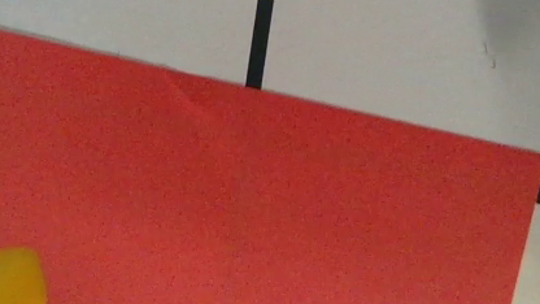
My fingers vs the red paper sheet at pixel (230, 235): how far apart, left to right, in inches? 0.5 inches to the left, more or less.
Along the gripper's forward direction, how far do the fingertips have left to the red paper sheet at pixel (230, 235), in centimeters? Roughly 2.5 centimeters.
